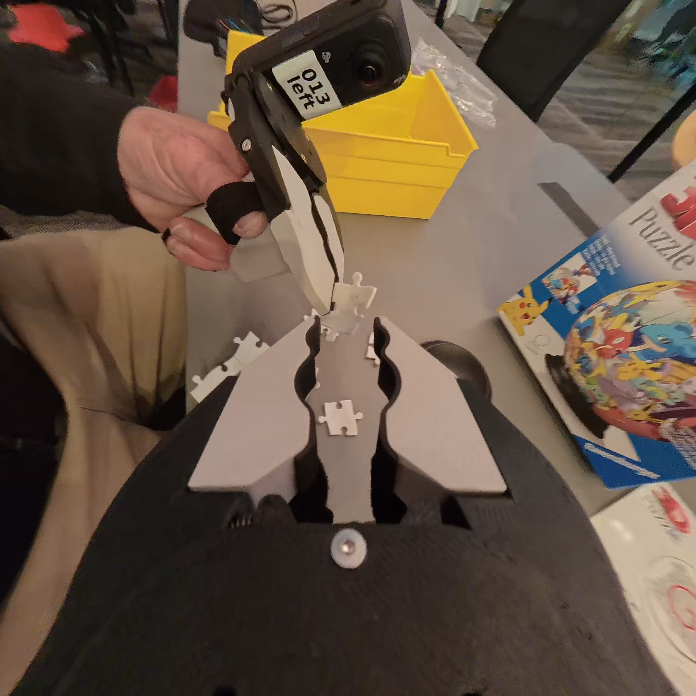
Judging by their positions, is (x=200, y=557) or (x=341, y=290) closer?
(x=200, y=557)

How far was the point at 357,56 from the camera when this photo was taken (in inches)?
6.53

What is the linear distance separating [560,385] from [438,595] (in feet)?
0.97

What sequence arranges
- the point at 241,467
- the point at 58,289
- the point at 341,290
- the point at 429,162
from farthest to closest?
the point at 429,162, the point at 58,289, the point at 341,290, the point at 241,467

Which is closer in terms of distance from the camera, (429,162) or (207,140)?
(207,140)

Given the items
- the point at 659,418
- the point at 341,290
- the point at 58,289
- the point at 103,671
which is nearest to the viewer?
the point at 103,671

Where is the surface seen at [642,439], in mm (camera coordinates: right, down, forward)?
(229, 71, 227)

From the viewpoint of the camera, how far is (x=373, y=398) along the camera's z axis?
0.882ft

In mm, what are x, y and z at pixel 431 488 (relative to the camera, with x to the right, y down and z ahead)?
(18, 31, 64)

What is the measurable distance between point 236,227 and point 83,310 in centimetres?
23.3

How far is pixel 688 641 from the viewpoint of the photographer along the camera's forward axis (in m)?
0.21

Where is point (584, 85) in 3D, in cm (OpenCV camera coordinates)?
(265.6, -294.5, 327.8)

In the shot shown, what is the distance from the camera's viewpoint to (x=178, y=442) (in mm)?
72

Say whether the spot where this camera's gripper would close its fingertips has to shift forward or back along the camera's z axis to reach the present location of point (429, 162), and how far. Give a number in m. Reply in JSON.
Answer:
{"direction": "forward", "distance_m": 0.182}

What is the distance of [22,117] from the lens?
16.5cm

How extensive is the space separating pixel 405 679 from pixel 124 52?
9.880ft

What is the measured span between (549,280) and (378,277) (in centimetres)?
17.2

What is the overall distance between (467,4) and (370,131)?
17.606 feet

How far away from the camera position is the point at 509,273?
0.39 metres

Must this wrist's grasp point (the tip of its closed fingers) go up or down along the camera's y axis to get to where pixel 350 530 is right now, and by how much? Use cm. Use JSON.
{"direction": "down", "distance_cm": 4.8}

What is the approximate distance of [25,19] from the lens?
1.63m

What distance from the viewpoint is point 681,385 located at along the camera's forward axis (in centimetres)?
20.9

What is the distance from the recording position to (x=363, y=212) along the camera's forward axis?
1.291ft

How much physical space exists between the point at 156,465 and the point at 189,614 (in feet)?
0.11

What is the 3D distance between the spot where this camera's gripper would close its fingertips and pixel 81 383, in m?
0.25

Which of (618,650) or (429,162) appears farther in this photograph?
(429,162)

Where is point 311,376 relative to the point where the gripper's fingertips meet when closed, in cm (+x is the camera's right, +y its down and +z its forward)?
(-1.4, 2.5, -4.6)
